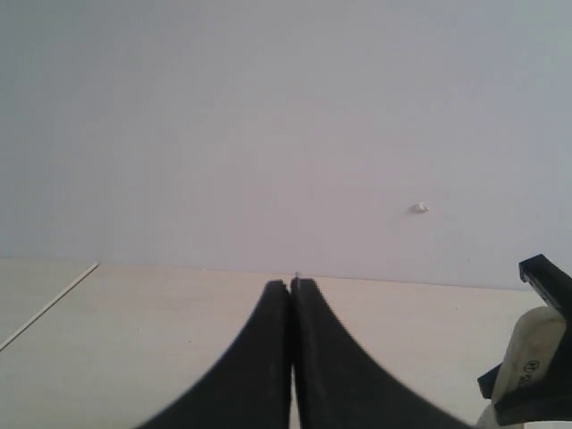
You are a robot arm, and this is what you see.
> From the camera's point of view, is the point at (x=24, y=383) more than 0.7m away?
No.
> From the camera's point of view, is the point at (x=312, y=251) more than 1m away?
No.
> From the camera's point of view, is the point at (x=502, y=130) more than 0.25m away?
Yes.
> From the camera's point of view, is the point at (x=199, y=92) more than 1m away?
No.
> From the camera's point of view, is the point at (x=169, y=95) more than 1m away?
No.
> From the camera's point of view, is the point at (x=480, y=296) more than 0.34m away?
Yes.
